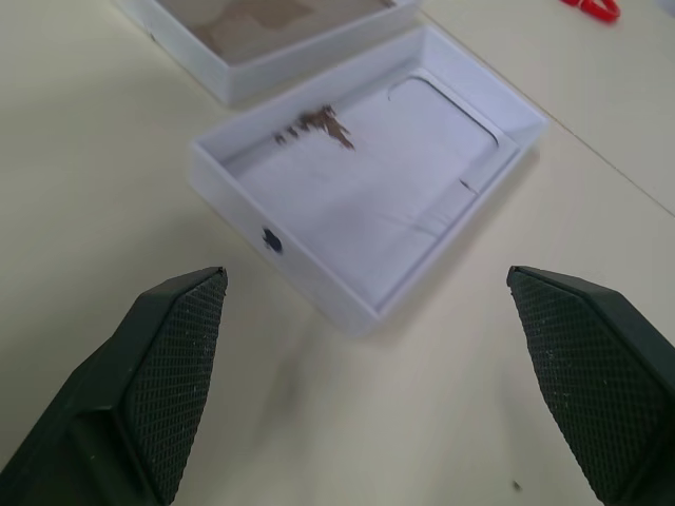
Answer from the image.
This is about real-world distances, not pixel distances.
Point 393,56 to point 120,472, how far? Roughly is fine.
Answer:
27 cm.
How far from the camera would you say point 382,96 is? Roughly is fine.
Answer:
26 cm.
Tell me how far into the scene point 120,472 sits, measured from the camera. Roughly is fine.
Answer:
6 cm.
Of the two, point 264,163 and point 393,56, which one is farther back?
Answer:
Point 393,56.
I need to know if point 569,396 is closer than 3.5 cm to the camera. True or false?
Answer:
False.
Find the depth of point 249,151. Roughly is fine.
Answer:
20 cm.
I need to know: is point 179,27 over 40 cm from the camera? True or false?
Answer:
False.
how far point 179,27 from point 569,396
Roughly is fine.
Answer:
22 cm.
